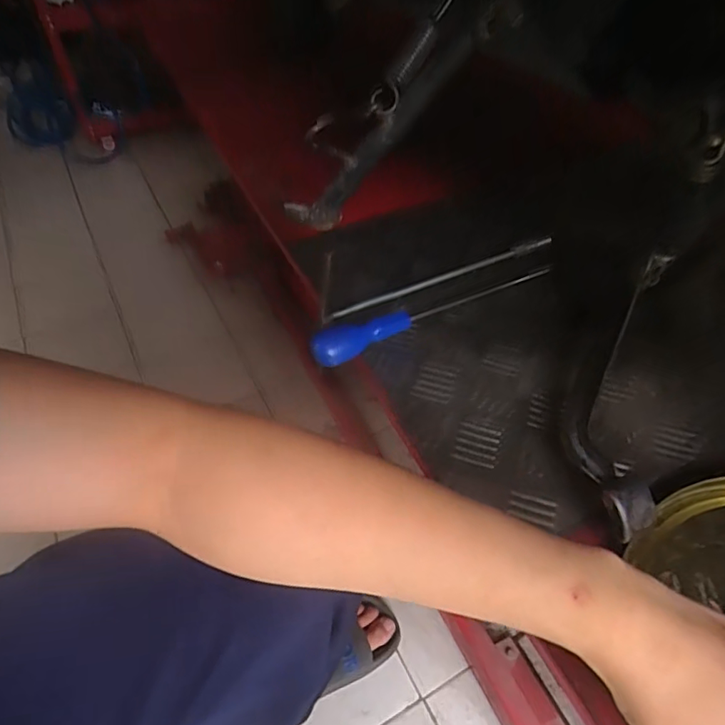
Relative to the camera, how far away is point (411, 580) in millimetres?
252

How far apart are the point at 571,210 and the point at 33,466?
51.1 centimetres

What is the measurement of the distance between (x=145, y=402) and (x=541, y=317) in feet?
1.200

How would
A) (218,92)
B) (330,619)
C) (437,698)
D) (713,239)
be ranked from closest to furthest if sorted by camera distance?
(330,619) < (713,239) < (437,698) < (218,92)

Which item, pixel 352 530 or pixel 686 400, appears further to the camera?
pixel 686 400

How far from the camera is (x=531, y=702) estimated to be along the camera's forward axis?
0.630m

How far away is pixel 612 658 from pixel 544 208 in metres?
0.423

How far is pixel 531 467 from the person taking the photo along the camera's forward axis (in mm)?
393

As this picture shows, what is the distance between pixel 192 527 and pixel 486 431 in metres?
0.238

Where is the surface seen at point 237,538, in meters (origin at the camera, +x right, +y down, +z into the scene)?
(-0.062, 0.088, 0.259)

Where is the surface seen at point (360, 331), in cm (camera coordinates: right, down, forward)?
(-0.2, -2.7, 44.6)

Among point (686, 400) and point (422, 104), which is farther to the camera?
point (686, 400)

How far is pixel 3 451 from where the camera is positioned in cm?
21.6

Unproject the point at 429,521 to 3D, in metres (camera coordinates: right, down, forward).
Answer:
(0.033, 0.078, 0.254)

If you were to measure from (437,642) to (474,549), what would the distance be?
564mm

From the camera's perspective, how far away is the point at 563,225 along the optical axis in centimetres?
54.1

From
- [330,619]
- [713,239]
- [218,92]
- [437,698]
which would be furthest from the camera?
[218,92]

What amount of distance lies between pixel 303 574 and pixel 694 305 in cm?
42.4

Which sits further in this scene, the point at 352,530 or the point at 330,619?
the point at 330,619

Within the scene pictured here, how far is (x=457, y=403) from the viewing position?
1.406 feet

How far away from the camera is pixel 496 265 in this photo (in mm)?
533

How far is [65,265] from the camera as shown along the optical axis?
4.158ft

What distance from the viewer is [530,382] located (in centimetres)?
44.5
